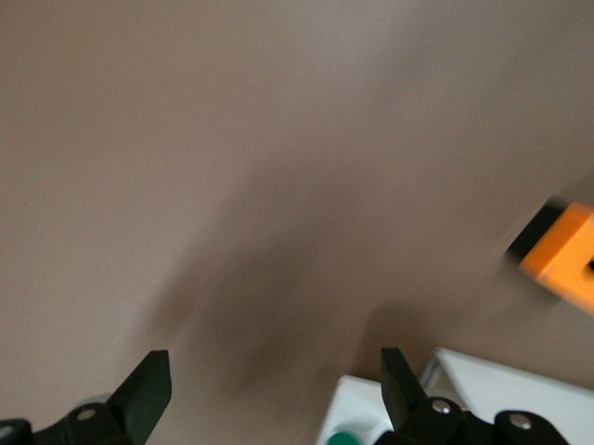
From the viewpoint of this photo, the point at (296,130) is 14.6 in away.
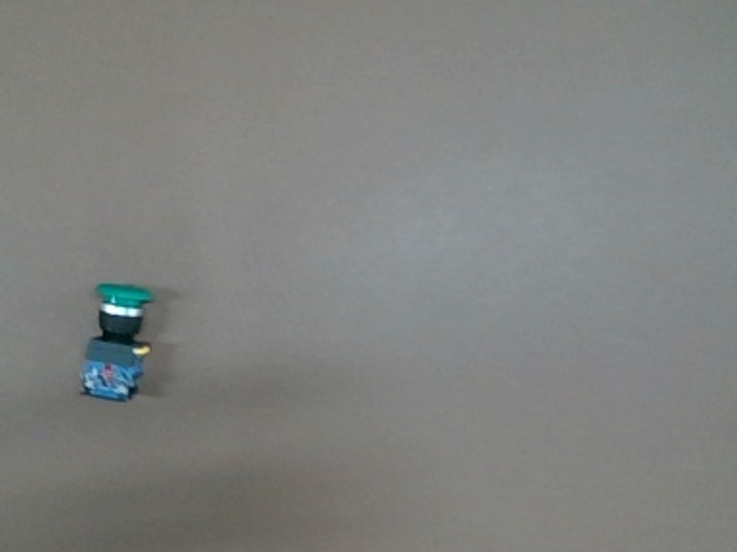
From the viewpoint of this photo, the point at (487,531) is 21.3 in away.
